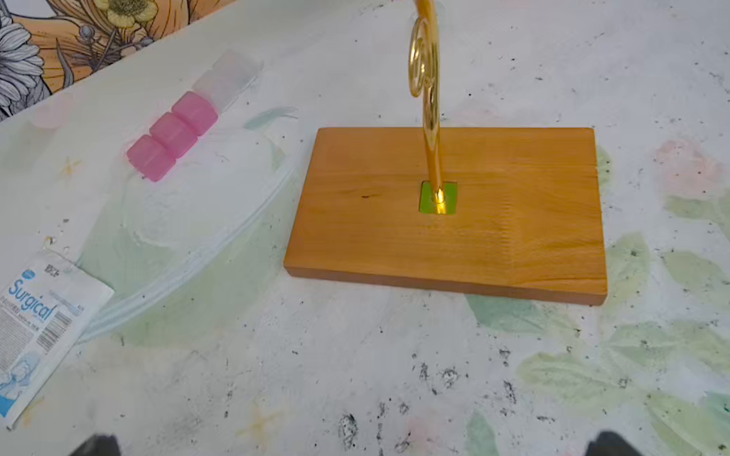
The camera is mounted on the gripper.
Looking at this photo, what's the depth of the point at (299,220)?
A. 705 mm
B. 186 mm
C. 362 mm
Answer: C.
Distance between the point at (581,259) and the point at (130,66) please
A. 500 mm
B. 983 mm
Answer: A.
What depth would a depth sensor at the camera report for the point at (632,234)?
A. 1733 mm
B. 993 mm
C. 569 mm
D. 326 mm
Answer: D.
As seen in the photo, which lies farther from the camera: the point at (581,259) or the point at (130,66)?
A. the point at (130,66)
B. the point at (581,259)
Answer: A.
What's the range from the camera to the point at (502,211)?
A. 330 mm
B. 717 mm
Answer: A.
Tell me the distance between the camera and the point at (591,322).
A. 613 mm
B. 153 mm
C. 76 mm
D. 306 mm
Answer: D.
